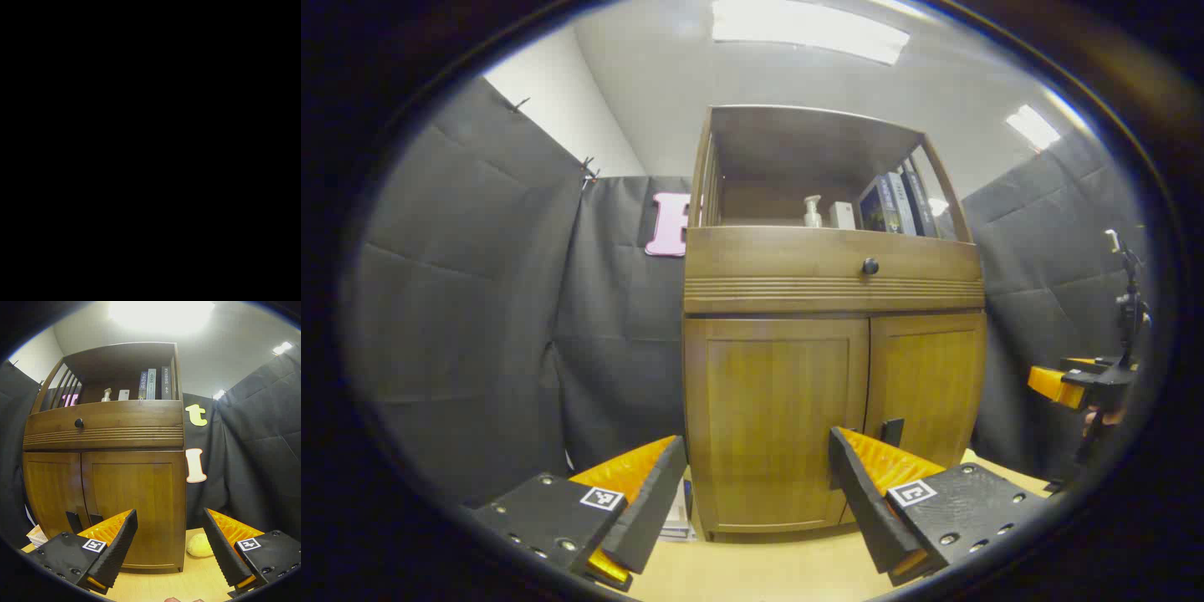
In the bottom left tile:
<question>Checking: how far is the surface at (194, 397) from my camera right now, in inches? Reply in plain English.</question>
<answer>In camera coordinates, the surface at (194, 397) has a depth of 47.7 in.</answer>
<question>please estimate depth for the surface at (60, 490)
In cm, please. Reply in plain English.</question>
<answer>Along the camera's viewing axis, the surface at (60, 490) is 32.5 cm out.</answer>
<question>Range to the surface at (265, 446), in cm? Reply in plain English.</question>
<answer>From the lens, the surface at (265, 446) is about 61.6 cm away.</answer>
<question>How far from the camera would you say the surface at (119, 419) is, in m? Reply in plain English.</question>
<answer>Looking through the camera, the surface at (119, 419) is about 0.345 m away.</answer>
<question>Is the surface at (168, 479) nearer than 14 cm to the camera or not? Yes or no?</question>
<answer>No.</answer>
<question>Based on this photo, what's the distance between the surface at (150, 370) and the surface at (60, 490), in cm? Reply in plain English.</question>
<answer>The estimated distance from the surface at (60, 490) to the surface at (150, 370) is 63.1 cm.</answer>
